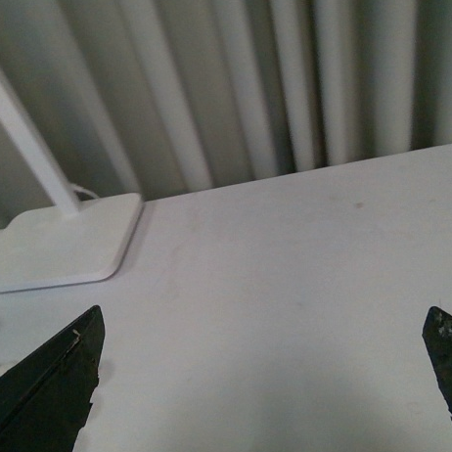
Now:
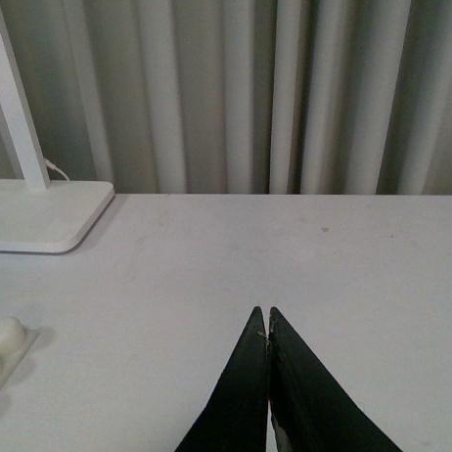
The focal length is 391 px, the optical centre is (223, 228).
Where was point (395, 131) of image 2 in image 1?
[422, 77]
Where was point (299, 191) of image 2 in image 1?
[327, 161]
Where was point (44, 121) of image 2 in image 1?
[62, 145]
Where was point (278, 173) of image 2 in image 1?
[301, 149]
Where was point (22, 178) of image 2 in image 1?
[55, 205]
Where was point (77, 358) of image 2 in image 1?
[138, 388]
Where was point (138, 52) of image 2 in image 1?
[133, 58]
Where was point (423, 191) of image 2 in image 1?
out of view
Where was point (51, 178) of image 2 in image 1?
[81, 199]
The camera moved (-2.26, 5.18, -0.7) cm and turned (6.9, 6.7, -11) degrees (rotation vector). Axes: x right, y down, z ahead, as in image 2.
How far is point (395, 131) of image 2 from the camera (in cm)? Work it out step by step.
Match in image 1: (422, 77)
Lens distortion: small
Without the rotation = (422, 77) rotated by (-6.9, -6.7, 11) degrees = (381, 168)
Parallax in y = 168 − 131 = 37 px
Pixels from centre = 168 − 228 = -60 px
Depth = (focal length × move down − pixels from centre × move ahead) ÷ parallax = (391 × 5.18 − (-60) × (-0.7)) ÷ 37 = (2025.38 − 42) ÷ 37 = 1983.38 ÷ 37 = 53.6 cm
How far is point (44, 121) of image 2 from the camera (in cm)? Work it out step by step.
Match in image 1: (62, 145)
Lens distortion: small
Without the rotation = (62, 145) rotated by (-6.9, -6.7, 11) degrees = (26, 156)
Parallax in y = 156 − 121 = 35 px
Pixels from centre = 156 − 228 = -72 px
Depth = (focal length × move down − pixels from centre × move ahead) ÷ parallax = (391 × 5.18 − (-72) × (-0.7)) ÷ 35 = (2025.38 − 50.4) ÷ 35 = 1974.98 ÷ 35 = 56.4 cm
